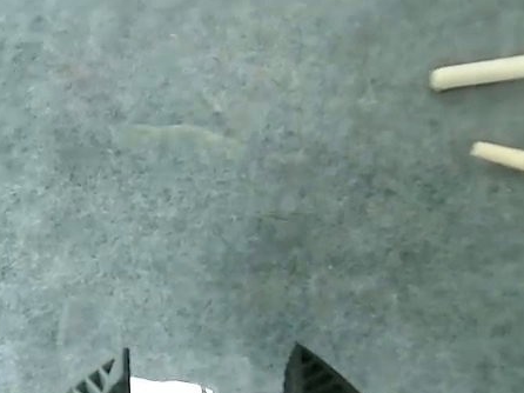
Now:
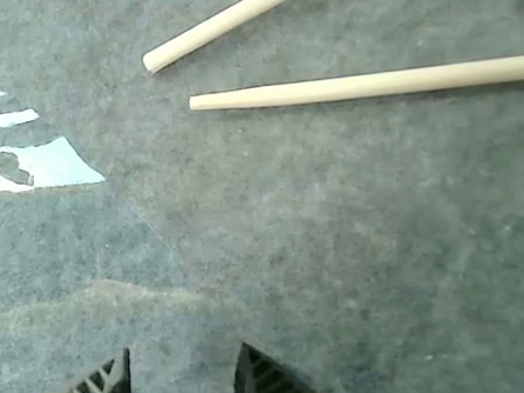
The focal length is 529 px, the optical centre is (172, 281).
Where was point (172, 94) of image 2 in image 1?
[444, 119]
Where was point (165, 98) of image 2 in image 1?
[435, 120]
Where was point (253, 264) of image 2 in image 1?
[479, 330]
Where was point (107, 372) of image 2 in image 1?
on the gripper
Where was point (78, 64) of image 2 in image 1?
[341, 40]
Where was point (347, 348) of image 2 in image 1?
out of view
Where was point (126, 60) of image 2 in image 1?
[402, 58]
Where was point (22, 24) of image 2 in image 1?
out of view
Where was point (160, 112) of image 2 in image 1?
[425, 136]
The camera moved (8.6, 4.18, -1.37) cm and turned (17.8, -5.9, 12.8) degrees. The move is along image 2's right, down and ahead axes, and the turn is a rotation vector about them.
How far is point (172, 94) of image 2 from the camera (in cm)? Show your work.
Same point in image 1: (444, 119)
Lens distortion: small
Without the rotation = (444, 119) rotated by (-17.8, 5.9, -12.8) degrees = (472, 222)
Shift in x = 472 - 172 = 300 px
Pixels from centre = 472 - 172 = 300 px
Depth = (focal length * move right - pixels from centre * move ahead) / shift = (529 * 8.6 - 300 * (-1.37)) / 300 = (4549.4 - (-411)) / 300 = 4960.4 / 300 = 16.5 cm
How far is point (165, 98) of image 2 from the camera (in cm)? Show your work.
Same point in image 1: (435, 120)
Lens distortion: small
Without the rotation = (435, 120) rotated by (-17.8, 5.9, -12.8) degrees = (463, 225)
Shift in x = 463 - 165 = 298 px
Pixels from centre = 463 - 172 = 291 px
Depth = (focal length * move right - pixels from centre * move ahead) / shift = (529 * 8.6 - 291 * (-1.37)) / 298 = (4549.4 - (-398.67)) / 298 = 4948.07 / 298 = 16.6 cm
